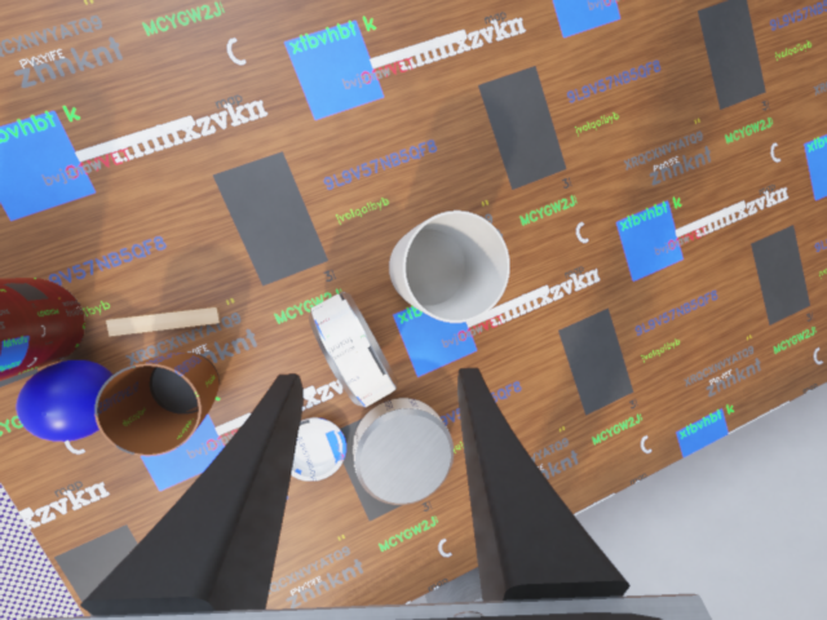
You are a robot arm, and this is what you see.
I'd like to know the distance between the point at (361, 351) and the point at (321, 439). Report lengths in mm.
~129 millimeters
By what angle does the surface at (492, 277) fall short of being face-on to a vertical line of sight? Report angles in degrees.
~89 degrees
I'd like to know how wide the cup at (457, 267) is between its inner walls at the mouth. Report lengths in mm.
~72 millimeters
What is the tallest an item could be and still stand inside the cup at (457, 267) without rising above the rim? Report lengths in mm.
~84 millimeters
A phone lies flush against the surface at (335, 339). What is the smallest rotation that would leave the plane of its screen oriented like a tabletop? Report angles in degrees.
~28 degrees
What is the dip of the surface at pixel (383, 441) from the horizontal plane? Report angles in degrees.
~0 degrees
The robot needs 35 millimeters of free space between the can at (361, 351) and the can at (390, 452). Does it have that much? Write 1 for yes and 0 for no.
0
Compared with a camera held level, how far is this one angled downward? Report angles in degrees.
~77 degrees
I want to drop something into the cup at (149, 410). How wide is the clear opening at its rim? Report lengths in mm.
~60 millimeters
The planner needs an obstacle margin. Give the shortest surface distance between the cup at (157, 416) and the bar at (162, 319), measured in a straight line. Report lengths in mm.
~19 millimeters
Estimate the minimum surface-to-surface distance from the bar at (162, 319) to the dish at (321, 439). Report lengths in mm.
~105 millimeters
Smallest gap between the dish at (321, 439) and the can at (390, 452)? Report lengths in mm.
~7 millimeters
